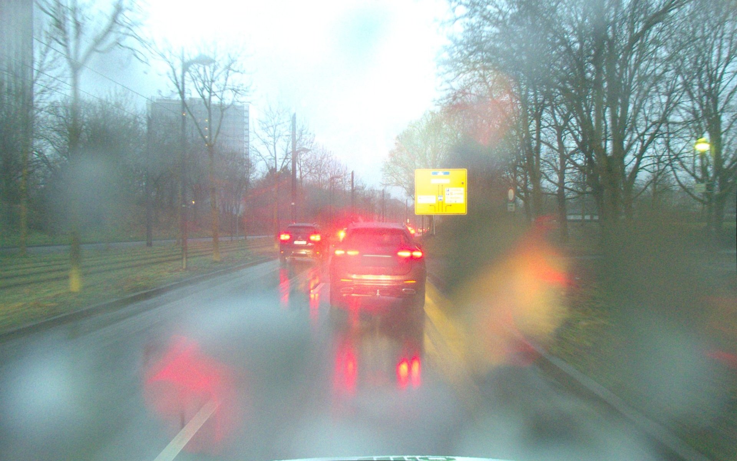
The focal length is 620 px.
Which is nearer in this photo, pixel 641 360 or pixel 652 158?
pixel 641 360

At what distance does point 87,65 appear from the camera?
12.3 m

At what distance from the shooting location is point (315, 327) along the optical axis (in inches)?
429

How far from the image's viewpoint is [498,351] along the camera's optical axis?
41.1m

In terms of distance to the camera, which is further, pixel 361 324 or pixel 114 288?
pixel 114 288

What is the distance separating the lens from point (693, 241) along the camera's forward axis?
36.5 m

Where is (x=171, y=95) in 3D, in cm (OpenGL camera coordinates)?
(-695, 427, -2124)

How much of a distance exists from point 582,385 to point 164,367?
14.4 feet

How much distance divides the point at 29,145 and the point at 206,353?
2421cm

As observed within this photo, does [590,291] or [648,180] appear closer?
[590,291]

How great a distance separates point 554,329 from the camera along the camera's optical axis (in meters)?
8.40

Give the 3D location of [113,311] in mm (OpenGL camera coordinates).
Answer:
(-4634, -1434, -10990)

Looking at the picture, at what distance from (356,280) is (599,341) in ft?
14.8

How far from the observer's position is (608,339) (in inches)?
308

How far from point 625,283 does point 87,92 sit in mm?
12432

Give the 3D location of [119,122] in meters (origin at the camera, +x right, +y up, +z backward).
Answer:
(-14.73, 5.71, -35.78)

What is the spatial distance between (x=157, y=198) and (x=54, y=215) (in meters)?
18.9

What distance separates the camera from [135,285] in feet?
45.5

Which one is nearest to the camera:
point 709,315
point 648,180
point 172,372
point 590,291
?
point 172,372

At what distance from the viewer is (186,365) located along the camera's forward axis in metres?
6.87

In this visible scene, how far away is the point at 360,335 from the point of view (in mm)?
10928

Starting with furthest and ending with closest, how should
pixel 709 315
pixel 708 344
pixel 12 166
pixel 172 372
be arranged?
pixel 12 166 → pixel 709 315 → pixel 708 344 → pixel 172 372

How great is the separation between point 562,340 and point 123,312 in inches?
318
